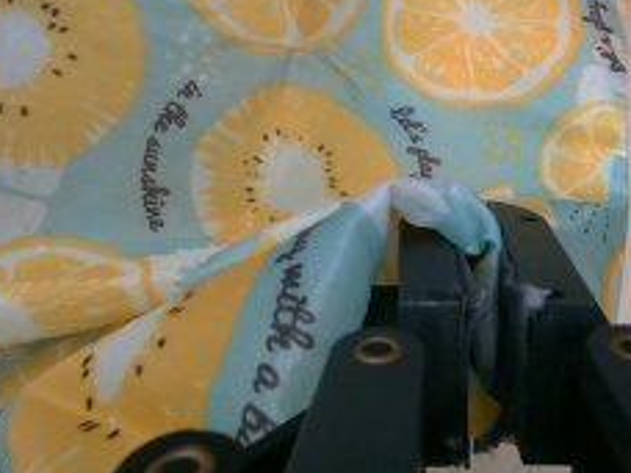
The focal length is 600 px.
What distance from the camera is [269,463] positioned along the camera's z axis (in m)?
0.07

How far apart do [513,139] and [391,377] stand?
0.359ft

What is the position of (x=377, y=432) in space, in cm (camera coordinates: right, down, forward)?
(0.6, 1.9, 5.8)

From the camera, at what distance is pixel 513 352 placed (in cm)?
8.0

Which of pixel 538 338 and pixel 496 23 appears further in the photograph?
pixel 496 23

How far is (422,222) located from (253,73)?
91 millimetres

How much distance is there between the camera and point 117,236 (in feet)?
0.52

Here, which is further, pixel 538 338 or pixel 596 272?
pixel 596 272

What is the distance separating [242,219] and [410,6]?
7.9 centimetres

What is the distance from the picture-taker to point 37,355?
14.3 cm

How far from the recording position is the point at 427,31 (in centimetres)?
16.9

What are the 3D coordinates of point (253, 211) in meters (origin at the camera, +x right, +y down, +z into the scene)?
(-0.015, -0.007, 0.160)

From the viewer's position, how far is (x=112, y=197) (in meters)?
0.16

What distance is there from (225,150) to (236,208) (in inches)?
0.70

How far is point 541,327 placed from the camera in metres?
0.07

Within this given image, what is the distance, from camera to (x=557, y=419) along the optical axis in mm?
76

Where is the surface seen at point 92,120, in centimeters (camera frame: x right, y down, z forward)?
(-5.7, -3.1, 16.7)

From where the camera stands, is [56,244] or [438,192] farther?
[56,244]

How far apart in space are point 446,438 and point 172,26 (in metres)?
0.14

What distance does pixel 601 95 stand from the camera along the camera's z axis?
0.511ft

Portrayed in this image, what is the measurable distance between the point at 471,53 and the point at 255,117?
0.06 metres

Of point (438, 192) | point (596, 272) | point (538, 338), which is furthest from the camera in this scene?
point (596, 272)

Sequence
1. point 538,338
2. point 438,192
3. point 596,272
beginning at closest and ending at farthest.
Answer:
1. point 538,338
2. point 438,192
3. point 596,272
